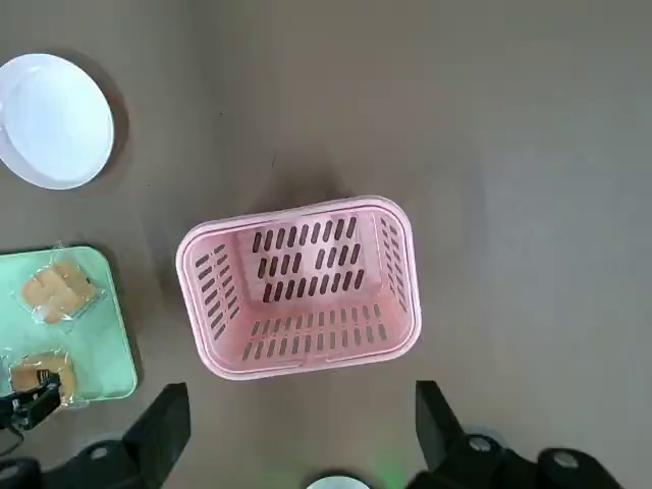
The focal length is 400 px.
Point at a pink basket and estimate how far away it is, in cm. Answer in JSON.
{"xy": [302, 289], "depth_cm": 62.4}
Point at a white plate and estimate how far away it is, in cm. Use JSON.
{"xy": [55, 112], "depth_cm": 56.9}
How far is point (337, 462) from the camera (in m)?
0.693
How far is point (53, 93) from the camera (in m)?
0.562
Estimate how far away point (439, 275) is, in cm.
61.0
